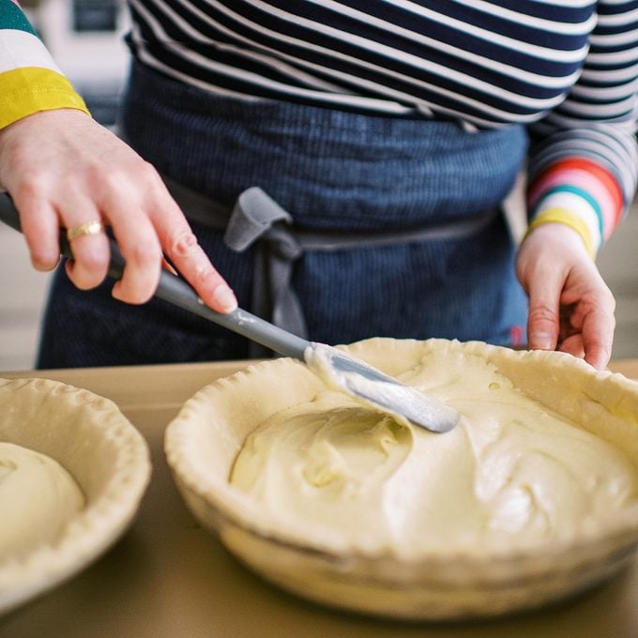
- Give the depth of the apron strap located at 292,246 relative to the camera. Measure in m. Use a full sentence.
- The depth of the apron strap located at 292,246 is 1.011 metres.
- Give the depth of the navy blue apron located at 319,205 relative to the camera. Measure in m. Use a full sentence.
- The depth of the navy blue apron located at 319,205 is 1.003 metres.
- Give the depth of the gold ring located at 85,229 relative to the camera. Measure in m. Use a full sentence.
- The depth of the gold ring located at 85,229 is 0.756 metres.
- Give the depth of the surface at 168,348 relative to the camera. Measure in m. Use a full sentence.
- The depth of the surface at 168,348 is 1.053 metres.
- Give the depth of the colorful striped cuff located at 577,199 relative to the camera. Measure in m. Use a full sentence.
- The depth of the colorful striped cuff located at 577,199 is 1.038 metres.
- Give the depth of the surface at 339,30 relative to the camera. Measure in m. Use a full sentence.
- The depth of the surface at 339,30 is 0.951 metres.
